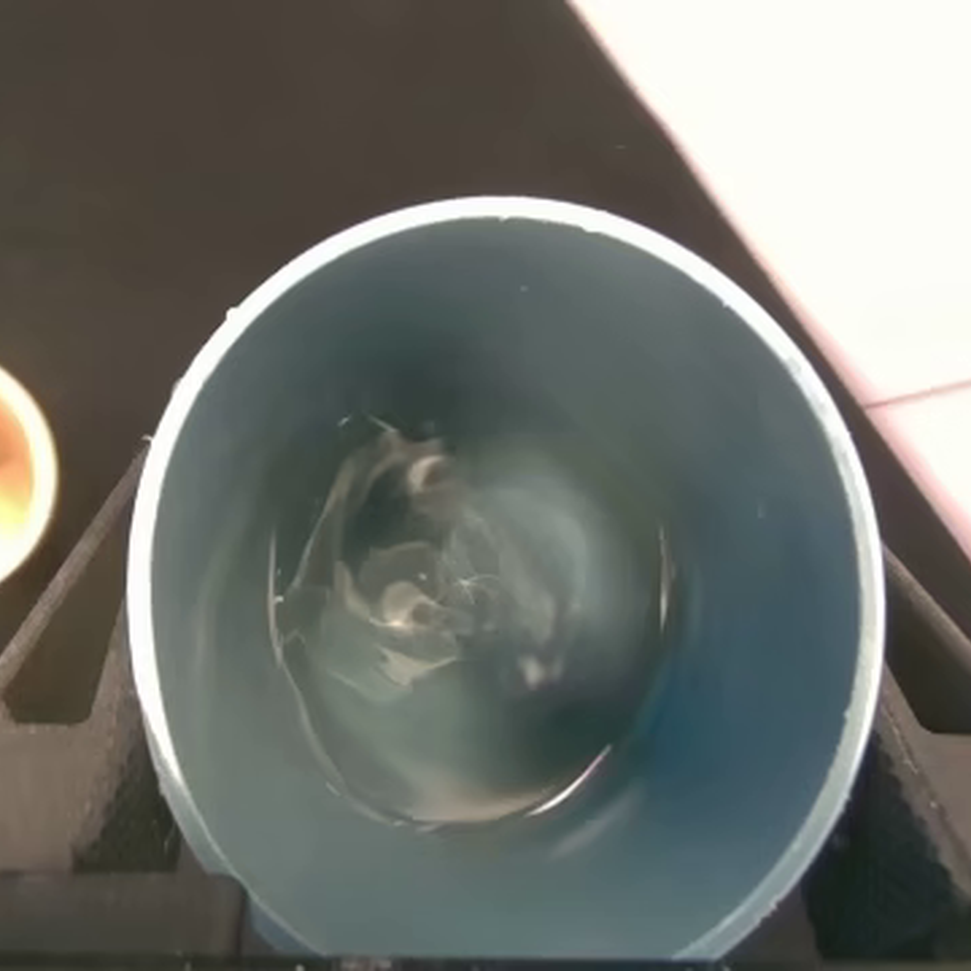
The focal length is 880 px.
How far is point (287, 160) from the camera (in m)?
0.394
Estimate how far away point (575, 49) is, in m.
0.450
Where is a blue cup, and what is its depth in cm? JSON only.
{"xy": [494, 322], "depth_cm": 10.0}
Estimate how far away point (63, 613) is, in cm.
8.6
